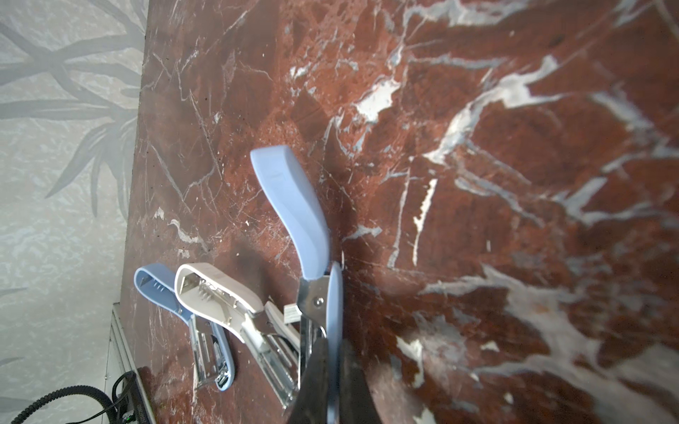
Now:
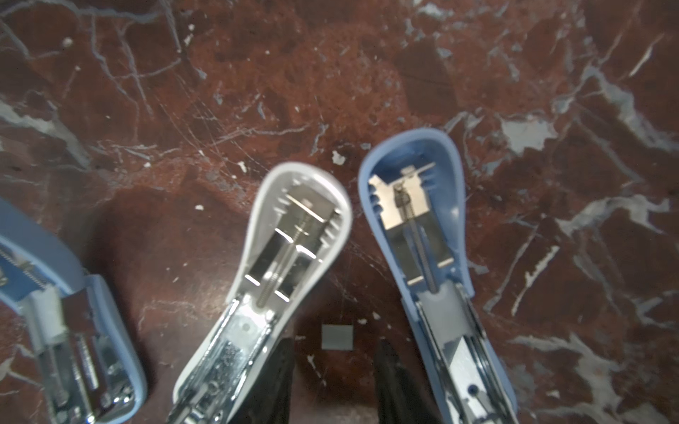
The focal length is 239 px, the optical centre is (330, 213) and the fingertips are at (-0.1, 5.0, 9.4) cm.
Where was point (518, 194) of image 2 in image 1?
[385, 152]
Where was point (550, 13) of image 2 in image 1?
[365, 5]
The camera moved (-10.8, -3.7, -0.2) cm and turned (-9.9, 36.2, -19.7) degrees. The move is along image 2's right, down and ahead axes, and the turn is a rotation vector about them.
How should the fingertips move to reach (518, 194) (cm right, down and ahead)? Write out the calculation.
Match in image 1: (385, 152)
Lens distortion: small
Without the rotation = (385, 152) rotated by (9.9, -36.2, 19.7) degrees = (257, 99)
Parallax in x = 257 − 518 = -261 px
Pixels from centre = 257 − 330 = -73 px
Depth = (focal length × move right − pixels from centre × move ahead) / parallax = (239 × (-10.8) − (-73) × (-0.2)) / (-261) = (-2581.2 − 14.6) / (-261) = -2595.8 / (-261) = 9.9 cm
Right of the camera = (x − centre x) × depth / focal length = (518 − 330) × 9.9 / 239 = 7.8 cm
Down from the camera = (y − centre y) × depth / focal length = (194 − 213) × 9.9 / 239 = -0.8 cm
From the fingertips = (right, down, depth) − fingertips = (7.8, -0.8, 9.9) − (-0.1, 5.0, 9.4) = (7.9, -5.8, 0.5) cm
Between the fingers? no
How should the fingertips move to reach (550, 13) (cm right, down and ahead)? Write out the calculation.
Match in image 1: (365, 5)
Lens distortion: small
Without the rotation = (365, 5) rotated by (9.9, -36.2, 19.7) degrees = (296, -82)
Parallax in x = 296 − 550 = -254 px
Pixels from centre = 296 − 330 = -34 px
Depth = (focal length × move right − pixels from centre × move ahead) / parallax = (239 × (-10.8) − (-34) × (-0.2)) / (-254) = (-2581.2 − 6.8) / (-254) = -2588 / (-254) = 10.2 cm
Right of the camera ≈ 9.4 cm
Down from the camera ≈ -8.0 cm
From the fingertips = (right, down, depth) − fingertips = (9.4, -8.0, 10.2) − (-0.1, 5.0, 9.4) = (9.5, -13.0, 0.8) cm
Between the fingers? no
